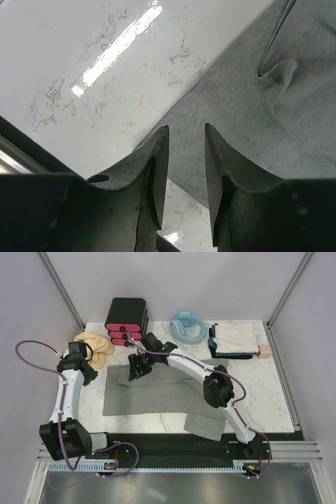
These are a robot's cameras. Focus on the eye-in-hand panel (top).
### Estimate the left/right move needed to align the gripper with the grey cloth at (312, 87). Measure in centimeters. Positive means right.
14.1

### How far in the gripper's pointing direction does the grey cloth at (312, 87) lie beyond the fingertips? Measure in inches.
4.3

